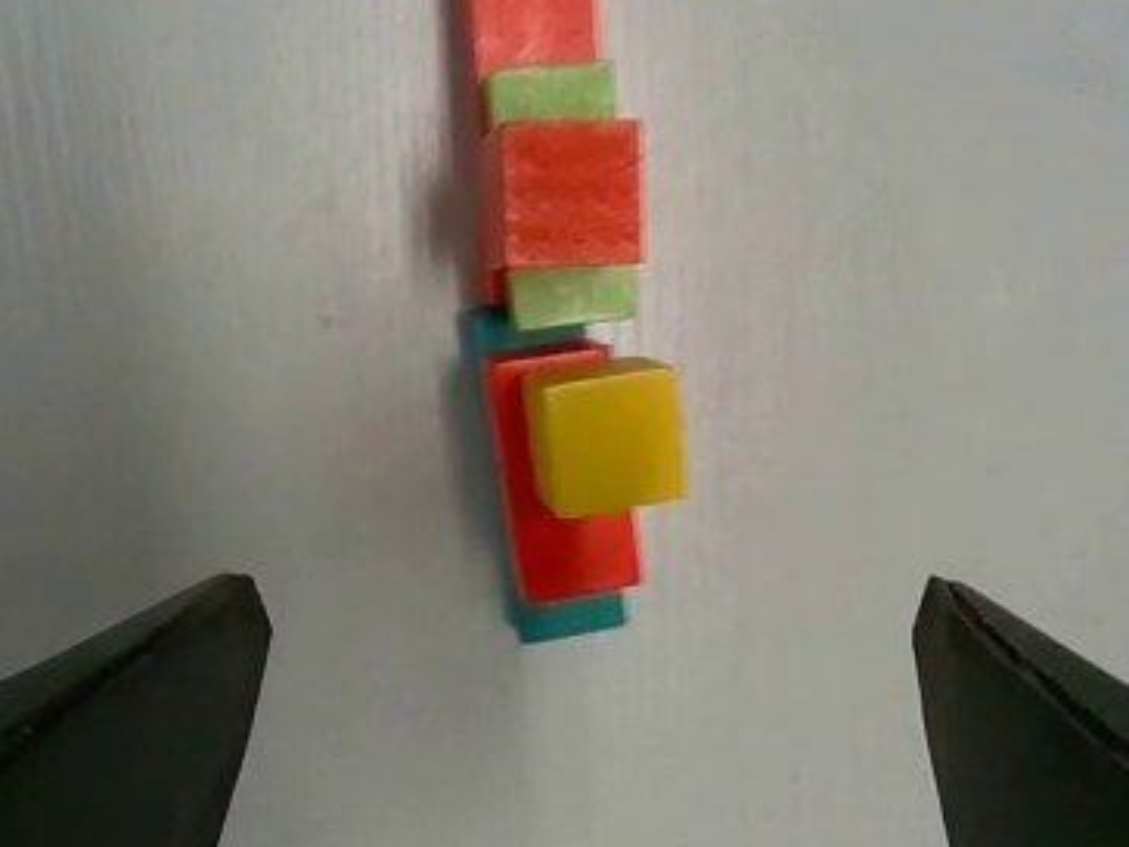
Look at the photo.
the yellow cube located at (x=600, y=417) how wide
28 mm
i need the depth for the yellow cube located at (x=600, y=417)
219 mm
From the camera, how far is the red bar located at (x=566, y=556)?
247 mm
